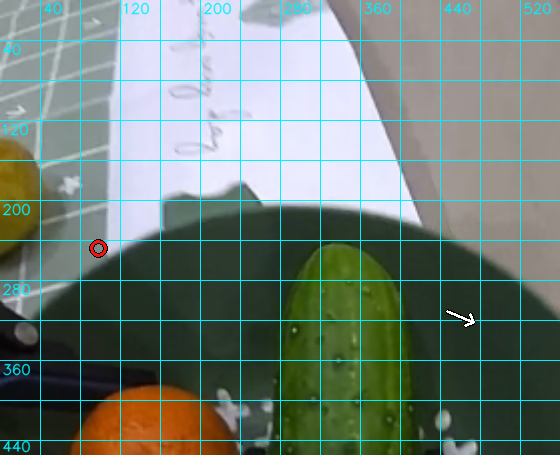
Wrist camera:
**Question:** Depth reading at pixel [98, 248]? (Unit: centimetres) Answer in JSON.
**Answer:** {"value_cm": 30.8}

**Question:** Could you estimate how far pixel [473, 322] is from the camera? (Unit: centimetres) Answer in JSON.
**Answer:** {"value_cm": 18.1}

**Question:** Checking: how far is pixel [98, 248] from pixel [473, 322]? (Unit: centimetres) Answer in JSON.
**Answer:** {"value_cm": 19.7}

